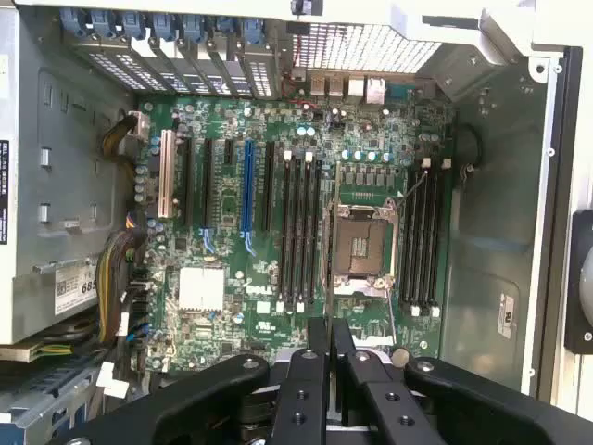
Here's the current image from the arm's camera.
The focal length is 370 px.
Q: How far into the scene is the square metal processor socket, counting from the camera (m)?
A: 0.370 m
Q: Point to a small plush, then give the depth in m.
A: Not in the image
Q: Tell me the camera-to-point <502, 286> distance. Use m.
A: 0.274 m
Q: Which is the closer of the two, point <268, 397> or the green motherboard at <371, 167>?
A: Point <268, 397>
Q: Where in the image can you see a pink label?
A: Not in this picture
